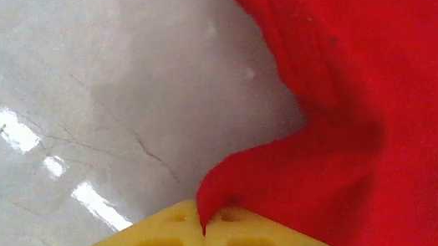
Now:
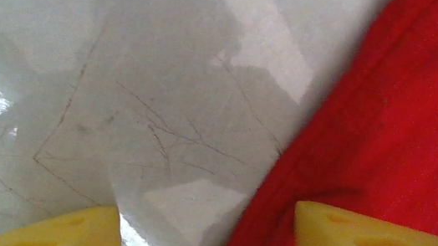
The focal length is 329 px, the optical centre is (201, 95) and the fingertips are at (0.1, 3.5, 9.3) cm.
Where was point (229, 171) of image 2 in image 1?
[103, 163]
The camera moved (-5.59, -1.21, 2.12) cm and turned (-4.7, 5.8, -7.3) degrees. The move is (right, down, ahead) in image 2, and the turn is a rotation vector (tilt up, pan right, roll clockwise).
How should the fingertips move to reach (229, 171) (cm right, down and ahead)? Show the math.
In image 1: (103, 163)
Lens distortion: small
Without the rotation = (103, 163) rotated by (4.7, -5.8, 7.3) degrees = (61, 122)
Parallax in x = 61 - 229 = -168 px
Pixels from centre = 61 - 201 = -140 px
Depth = (focal length * move right - pixels from centre * move ahead) / parallax = (329 * (-5.59) - (-140) * 2.12) / (-168) = (-1839.11 - (-296.8)) / (-168) = -1542.31 / (-168) = 9.2 cm
Right of the camera = (x - centre x) * depth / focal length = (229 - 201) * 9.2 / 329 = 0.8 cm
Down from the camera = (y - centre y) * depth / focal length = (171 - 95) * 9.2 / 329 = 2.1 cm
Offset = (right, down, depth) - fingertips = (0.8, 2.1, 9.2) - (0.1, 3.5, 9.3) = (0.7, -1.4, -0.1) cm
Between the fingers? maybe
